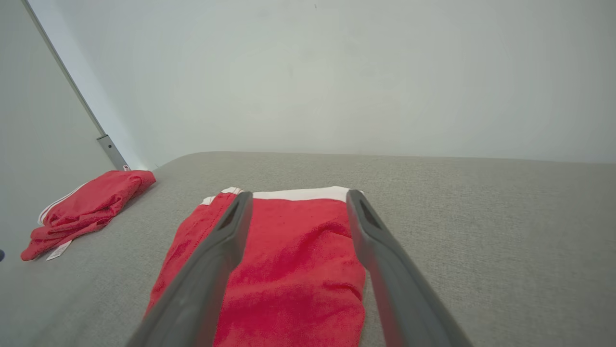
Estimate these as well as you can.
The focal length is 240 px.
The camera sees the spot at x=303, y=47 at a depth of 0.519 m.
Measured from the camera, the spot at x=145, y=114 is 0.869 m away.
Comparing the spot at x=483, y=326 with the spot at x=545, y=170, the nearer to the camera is the spot at x=483, y=326.
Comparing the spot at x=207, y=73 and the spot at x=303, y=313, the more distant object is the spot at x=207, y=73.
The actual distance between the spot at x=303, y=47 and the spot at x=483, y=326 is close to 0.565 m.
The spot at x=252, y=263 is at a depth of 0.185 m.
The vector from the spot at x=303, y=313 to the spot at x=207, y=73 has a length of 0.713 m.
